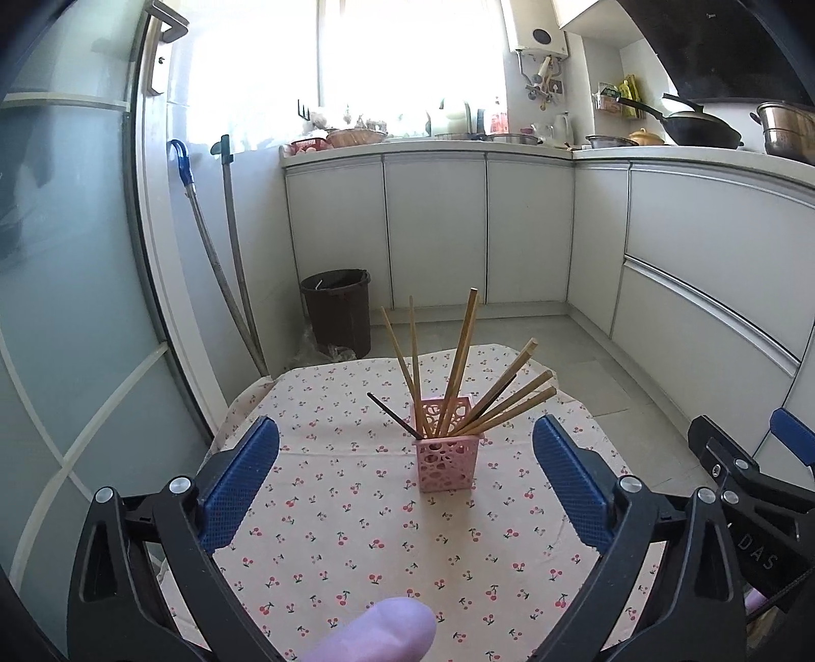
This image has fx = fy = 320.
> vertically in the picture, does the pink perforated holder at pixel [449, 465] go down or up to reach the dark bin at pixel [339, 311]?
up
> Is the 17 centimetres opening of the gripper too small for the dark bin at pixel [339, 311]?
Yes.
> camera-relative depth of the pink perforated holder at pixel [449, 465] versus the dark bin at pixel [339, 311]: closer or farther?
closer
